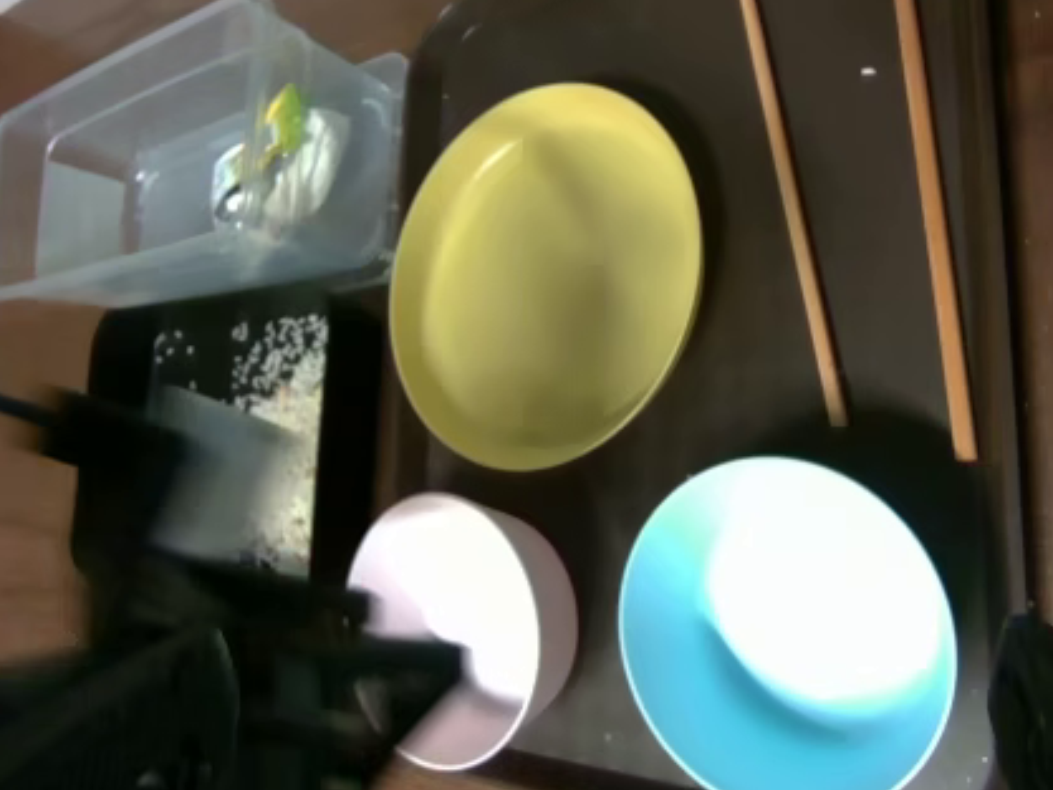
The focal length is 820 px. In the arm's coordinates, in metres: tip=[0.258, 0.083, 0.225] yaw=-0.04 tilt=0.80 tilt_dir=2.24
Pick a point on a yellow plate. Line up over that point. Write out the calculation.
Yellow plate: pixel (544, 286)
Going straight down, the gripper lands at: (945, 585)
Error right in the image: about -0.186 m
Error up in the image: about 0.132 m
Image right, in the arm's axes = (cos(yaw), sin(yaw)) = (cos(-0.04), sin(-0.04)) = (0.999, -0.040)
Image up, in the arm's axes = (-sin(yaw), cos(yaw)) = (0.040, 0.999)
Move = error right * image right + error up * image up = -0.186 * (0.999, -0.040) + 0.132 * (0.040, 0.999) = (-0.181, 0.139) m
Goal = tip + move = (0.258, 0.083) + (-0.181, 0.139) = (0.077, 0.222) m
Distance to move = sqrt((-0.181)^2 + 0.139^2) = 0.228 m
Already lined up (within 0.02 m)? 0.228 >= 0.02, so no
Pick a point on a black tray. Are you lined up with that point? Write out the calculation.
Black tray: pixel (612, 16)
Going straight down, the gripper lands at: (945, 585)
Error right in the image: about -0.146 m
Error up in the image: about 0.261 m
Image right, in the arm's axes = (cos(yaw), sin(yaw)) = (cos(-0.04), sin(-0.04)) = (0.999, -0.040)
Image up, in the arm's axes = (-sin(yaw), cos(yaw)) = (0.040, 0.999)
Move = error right * image right + error up * image up = -0.146 * (0.999, -0.040) + 0.261 * (0.040, 0.999) = (-0.135, 0.267) m
Goal = tip + move = (0.258, 0.083) + (-0.135, 0.267) = (0.123, 0.350) m
Distance to move = sqrt((-0.135)^2 + 0.267^2) = 0.299 m
Lined up (within 0.02 m)? 0.299 >= 0.02, so no
